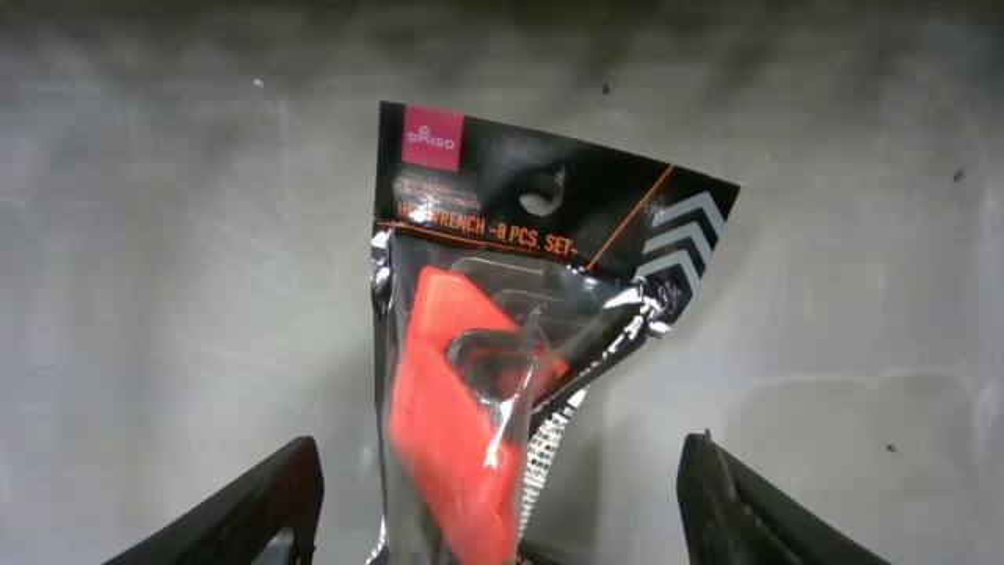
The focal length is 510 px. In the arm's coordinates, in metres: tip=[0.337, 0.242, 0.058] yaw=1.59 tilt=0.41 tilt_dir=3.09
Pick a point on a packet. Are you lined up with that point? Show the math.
Packet: at (545, 233)
Spot straight below the gripper: (496, 456)
Error right in the picture: about 0.012 m
Error up in the picture: about 0.045 m
Picture right, in the arm's axes = (cos(yaw), sin(yaw)) = (cos(1.59), sin(1.59)) = (-0.019, 1.000)
Picture up, in the arm's axes = (-sin(yaw), cos(yaw)) = (-1.000, -0.019)
Move = error right * picture right + error up * picture up = 0.012 * (-0.019, 1.000) + 0.045 * (-1.000, -0.019) = (-0.045, 0.011) m
Goal = tip + move = (0.337, 0.242) + (-0.045, 0.011) = (0.292, 0.253) m
Distance to move = sqrt((-0.045)^2 + 0.011^2) = 0.046 m
Lined up (within 0.02 m)? 0.046 >= 0.02, so no
